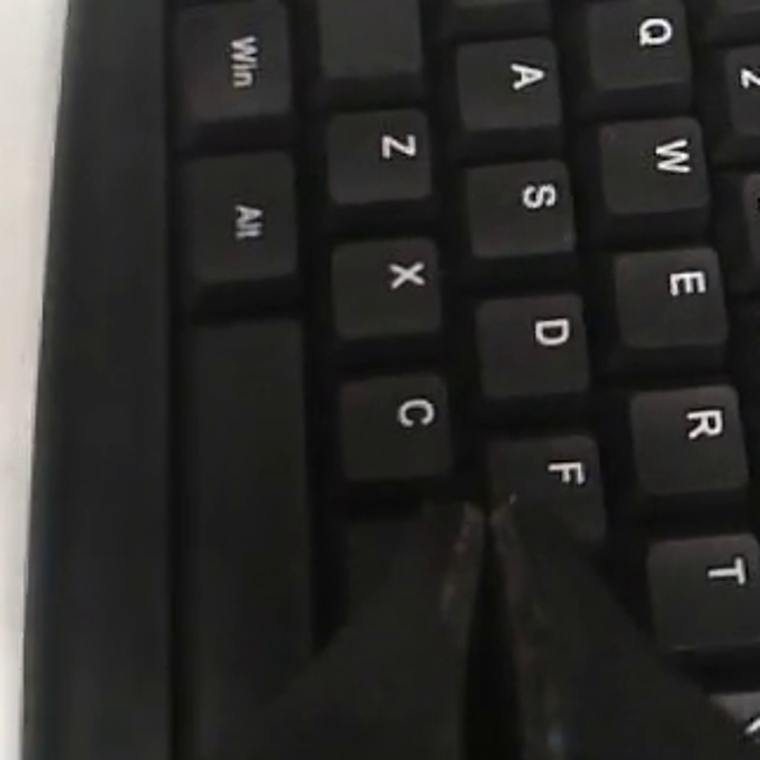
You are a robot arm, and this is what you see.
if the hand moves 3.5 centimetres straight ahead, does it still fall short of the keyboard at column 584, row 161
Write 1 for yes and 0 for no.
1
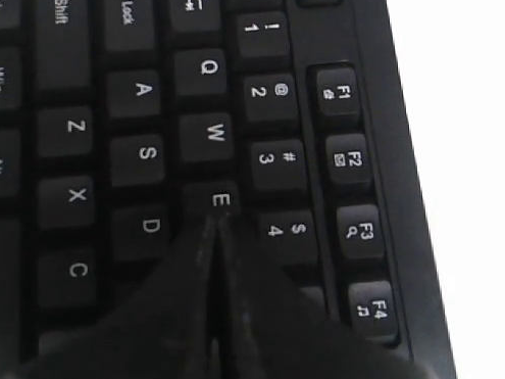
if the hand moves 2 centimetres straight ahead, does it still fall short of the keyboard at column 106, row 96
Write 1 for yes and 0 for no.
1
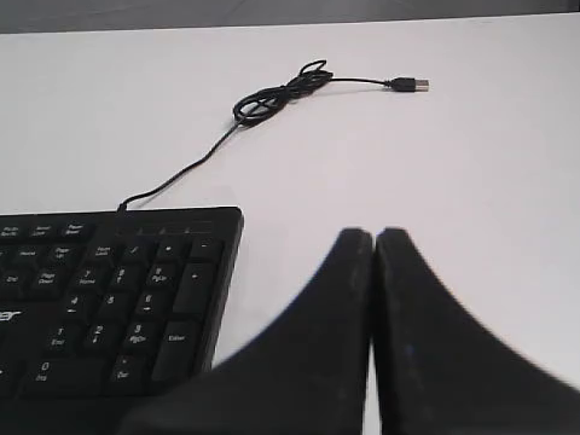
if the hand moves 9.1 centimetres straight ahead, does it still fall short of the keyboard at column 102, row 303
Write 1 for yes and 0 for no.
1
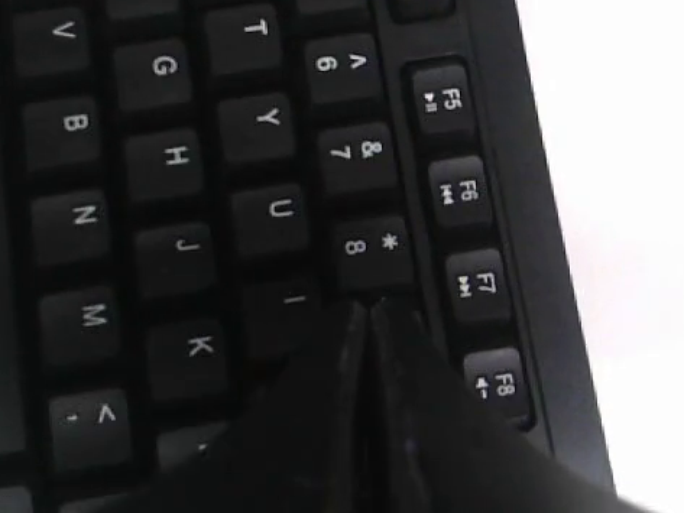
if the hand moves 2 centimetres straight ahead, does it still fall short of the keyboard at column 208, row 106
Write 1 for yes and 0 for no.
1
